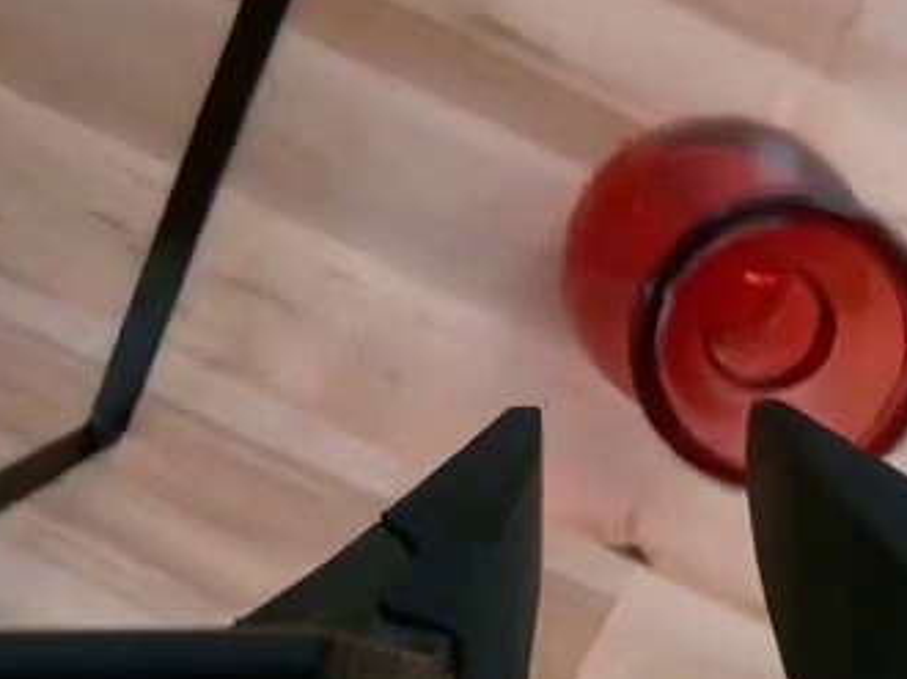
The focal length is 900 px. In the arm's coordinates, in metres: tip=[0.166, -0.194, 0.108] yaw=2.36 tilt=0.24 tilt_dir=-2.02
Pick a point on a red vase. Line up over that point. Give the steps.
Red vase: pixel (748, 292)
Going straight down, the gripper lands at: (647, 404)
Offset right in the image ≈ 0.015 m
Offset up in the image ≈ 0.015 m
Image right, in the arm's axes = (cos(yaw), sin(yaw)) = (cos(2.36), sin(2.36)) = (-0.710, 0.704)
Image up, in the arm's axes = (-sin(yaw), cos(yaw)) = (-0.704, -0.710)
Move = offset right × image right + offset up × image up = 0.015 × (-0.710, 0.704) + 0.015 × (-0.704, -0.710) = (-0.021, 0.000) m
Goal = tip + move = (0.166, -0.194) + (-0.021, 0.000) = (0.145, -0.194) m
Distance to move = √((-0.021)² + 0.000²) = 0.021 m
Lined up before moving (within 0.02 m)? 0.021 ≥ 0.02, so no
